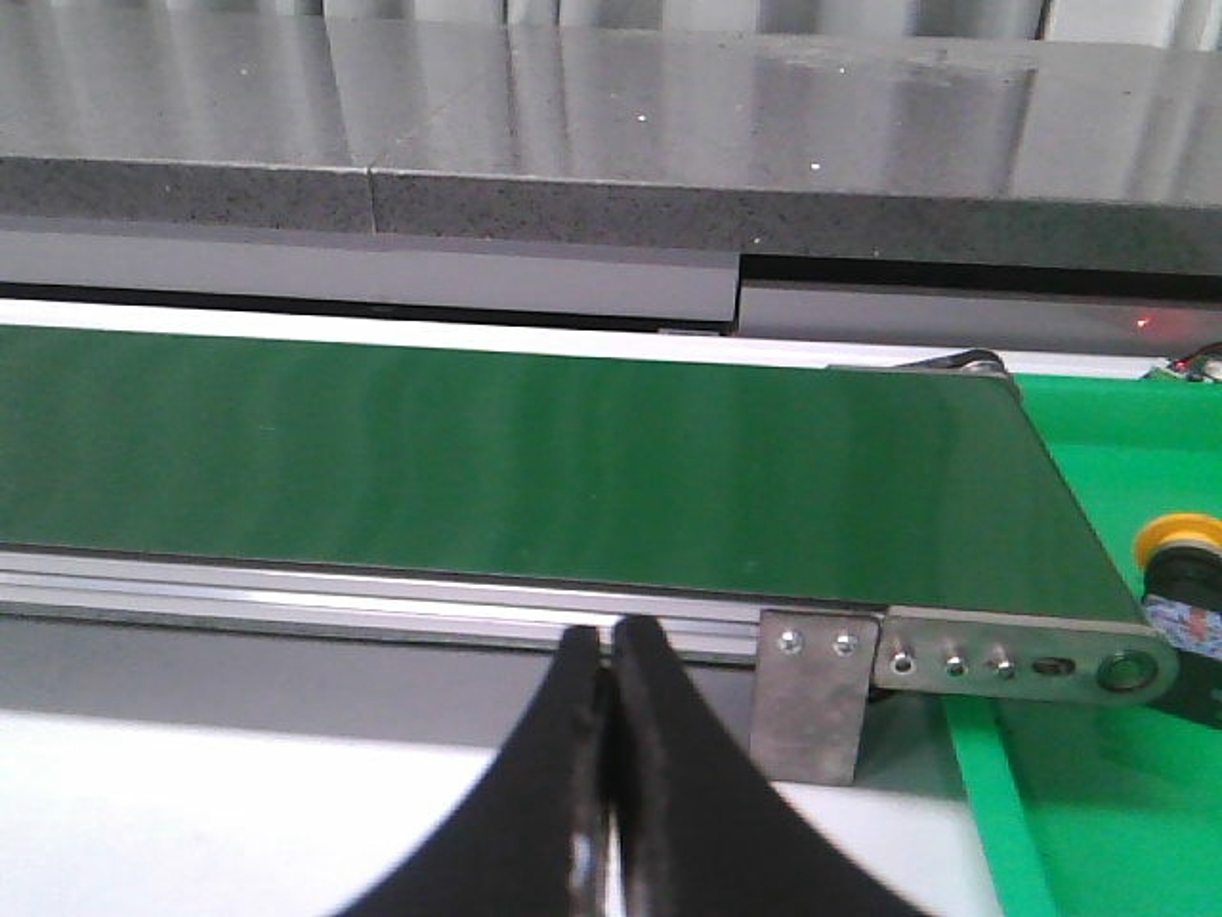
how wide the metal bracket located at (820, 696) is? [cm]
~3 cm.
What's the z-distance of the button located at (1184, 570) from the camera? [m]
~0.35 m.
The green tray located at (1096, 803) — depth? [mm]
~298 mm.
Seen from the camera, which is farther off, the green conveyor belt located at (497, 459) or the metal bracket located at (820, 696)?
The green conveyor belt.
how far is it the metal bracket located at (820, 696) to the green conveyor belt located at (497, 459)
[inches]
~5 in.
